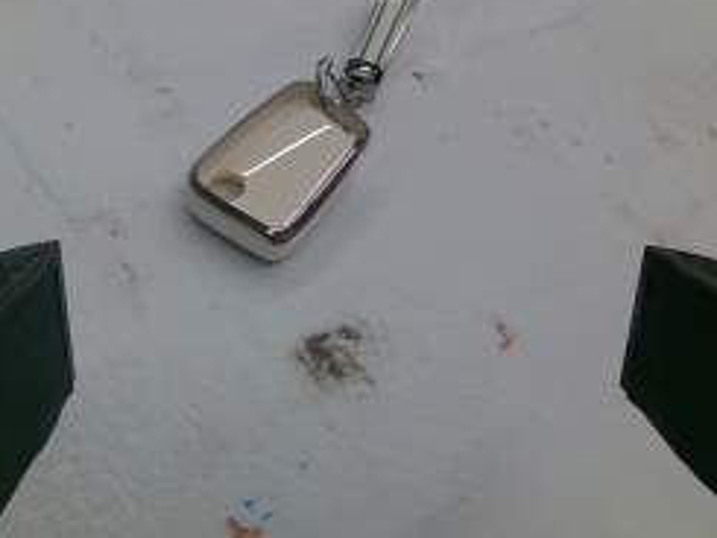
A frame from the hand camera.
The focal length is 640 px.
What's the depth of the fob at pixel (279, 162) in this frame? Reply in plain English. From the viewpoint of this photo, the fob at pixel (279, 162) is 20.3cm away.
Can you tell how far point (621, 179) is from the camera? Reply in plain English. Looking through the camera, point (621, 179) is about 27.5cm away.
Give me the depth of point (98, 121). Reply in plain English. Looking through the camera, point (98, 121) is about 21.7cm away.
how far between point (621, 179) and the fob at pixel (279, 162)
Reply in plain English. The direct distance between point (621, 179) and the fob at pixel (279, 162) works out to 15.1cm.
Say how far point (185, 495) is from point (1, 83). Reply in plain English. Straight-line distance, point (185, 495) to point (1, 83): 16.7cm.
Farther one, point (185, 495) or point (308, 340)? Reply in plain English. Between point (185, 495) and point (308, 340), the more distant from the lens is point (308, 340).
